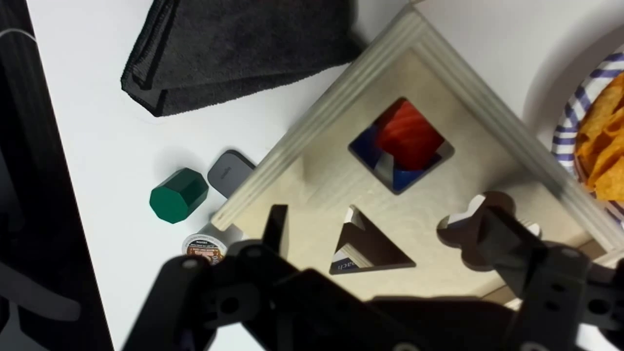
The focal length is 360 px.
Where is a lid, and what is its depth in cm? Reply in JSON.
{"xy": [409, 220], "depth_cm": 17.7}
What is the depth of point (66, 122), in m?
0.361
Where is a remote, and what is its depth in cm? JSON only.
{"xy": [229, 173], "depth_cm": 33.7}
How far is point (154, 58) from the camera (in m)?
0.289
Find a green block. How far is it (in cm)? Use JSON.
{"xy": [179, 196], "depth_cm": 31.9}
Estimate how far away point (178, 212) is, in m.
0.328
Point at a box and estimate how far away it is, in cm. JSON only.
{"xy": [316, 125], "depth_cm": 15.4}
